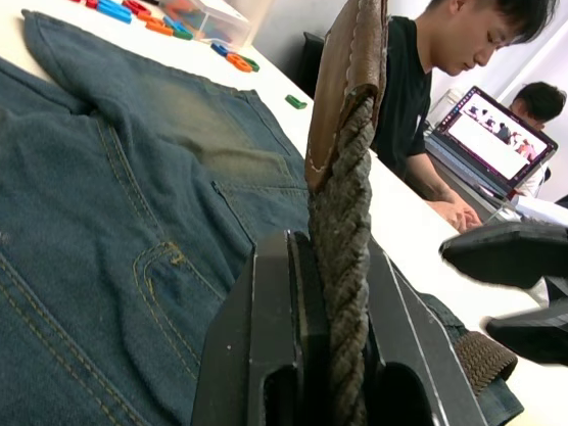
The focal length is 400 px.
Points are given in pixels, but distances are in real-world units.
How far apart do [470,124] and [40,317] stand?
1513mm

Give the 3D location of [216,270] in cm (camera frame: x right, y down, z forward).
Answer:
(-4.2, 3.5, 24.8)

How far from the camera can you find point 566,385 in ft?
1.408

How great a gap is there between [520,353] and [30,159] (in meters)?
0.257

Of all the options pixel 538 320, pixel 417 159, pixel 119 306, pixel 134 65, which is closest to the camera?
pixel 538 320

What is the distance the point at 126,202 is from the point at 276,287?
20.5cm

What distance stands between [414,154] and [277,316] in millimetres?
1196

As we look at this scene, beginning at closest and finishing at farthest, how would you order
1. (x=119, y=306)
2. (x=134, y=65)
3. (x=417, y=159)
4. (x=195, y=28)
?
(x=119, y=306)
(x=134, y=65)
(x=195, y=28)
(x=417, y=159)

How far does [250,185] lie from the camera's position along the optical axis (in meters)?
0.361

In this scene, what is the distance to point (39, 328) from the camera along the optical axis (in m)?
0.168

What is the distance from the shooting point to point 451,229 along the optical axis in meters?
0.667

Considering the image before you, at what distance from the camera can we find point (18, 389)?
14.8cm

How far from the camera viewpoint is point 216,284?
0.239 metres

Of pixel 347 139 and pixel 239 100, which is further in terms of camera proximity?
pixel 239 100

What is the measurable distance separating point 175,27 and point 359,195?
2.090ft

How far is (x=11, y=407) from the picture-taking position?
143 millimetres

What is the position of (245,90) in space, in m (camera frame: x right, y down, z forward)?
(-0.053, -0.167, 0.556)

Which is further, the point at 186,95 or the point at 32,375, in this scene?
the point at 186,95

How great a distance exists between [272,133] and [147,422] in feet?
1.283

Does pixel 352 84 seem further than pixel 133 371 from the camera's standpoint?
No

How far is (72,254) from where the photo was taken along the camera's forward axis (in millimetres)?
202

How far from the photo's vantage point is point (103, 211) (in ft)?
0.766

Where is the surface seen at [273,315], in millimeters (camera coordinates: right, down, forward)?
(-2, 16, 62)
